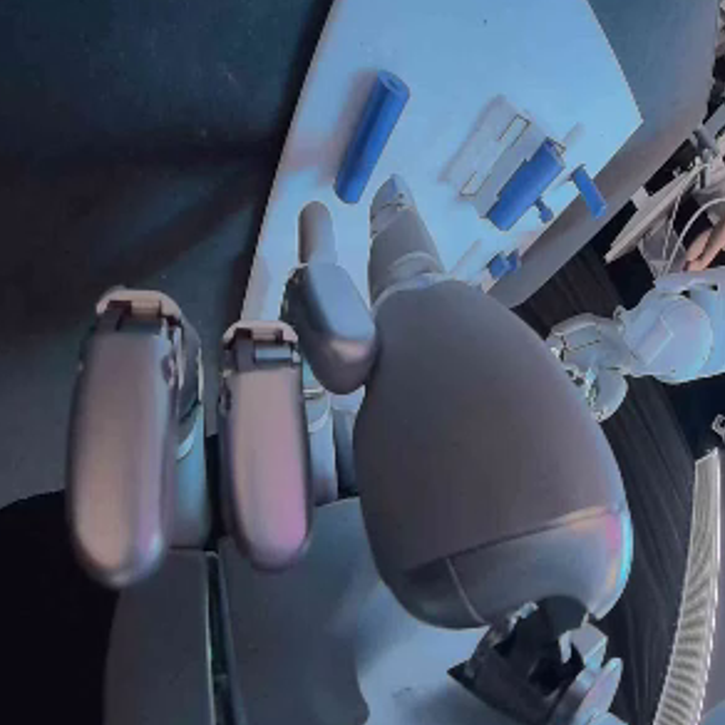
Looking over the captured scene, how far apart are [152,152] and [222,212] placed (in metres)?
0.042

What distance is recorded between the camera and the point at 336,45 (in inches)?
3.66

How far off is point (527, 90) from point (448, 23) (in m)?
0.081

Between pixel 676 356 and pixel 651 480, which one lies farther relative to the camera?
pixel 651 480

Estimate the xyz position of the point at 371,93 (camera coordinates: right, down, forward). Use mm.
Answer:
(2, -86, 116)

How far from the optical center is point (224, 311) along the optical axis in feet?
0.651

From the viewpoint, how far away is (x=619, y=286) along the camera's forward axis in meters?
2.088

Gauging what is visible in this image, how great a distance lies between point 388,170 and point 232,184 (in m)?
0.079

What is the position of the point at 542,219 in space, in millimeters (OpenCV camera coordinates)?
(167, -102, 267)

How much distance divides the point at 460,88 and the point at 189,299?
168 millimetres

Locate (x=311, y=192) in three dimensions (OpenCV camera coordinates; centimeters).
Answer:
(-2.5, -6.4, 14.8)

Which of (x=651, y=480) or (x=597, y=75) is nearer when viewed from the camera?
(x=597, y=75)

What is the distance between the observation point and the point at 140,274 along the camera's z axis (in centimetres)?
13.8

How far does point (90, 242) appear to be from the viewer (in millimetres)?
111

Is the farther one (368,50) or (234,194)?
(234,194)

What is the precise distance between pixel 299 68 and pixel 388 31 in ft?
0.114

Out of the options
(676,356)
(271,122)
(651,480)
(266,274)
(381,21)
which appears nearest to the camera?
(381,21)

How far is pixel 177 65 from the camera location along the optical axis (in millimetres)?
78

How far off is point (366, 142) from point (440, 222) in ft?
0.411

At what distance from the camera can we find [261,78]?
96mm

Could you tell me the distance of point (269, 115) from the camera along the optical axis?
10.9 cm

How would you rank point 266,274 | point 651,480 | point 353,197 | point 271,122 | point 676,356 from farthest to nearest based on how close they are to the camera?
1. point 651,480
2. point 676,356
3. point 266,274
4. point 353,197
5. point 271,122

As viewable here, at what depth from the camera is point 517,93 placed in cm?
14.8
